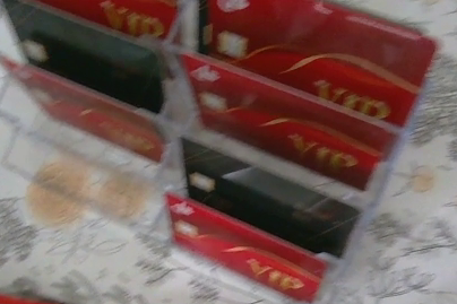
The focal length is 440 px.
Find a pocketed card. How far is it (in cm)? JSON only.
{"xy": [365, 62], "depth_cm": 15.9}
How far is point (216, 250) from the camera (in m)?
0.234
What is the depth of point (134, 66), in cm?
18.7
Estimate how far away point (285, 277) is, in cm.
22.4
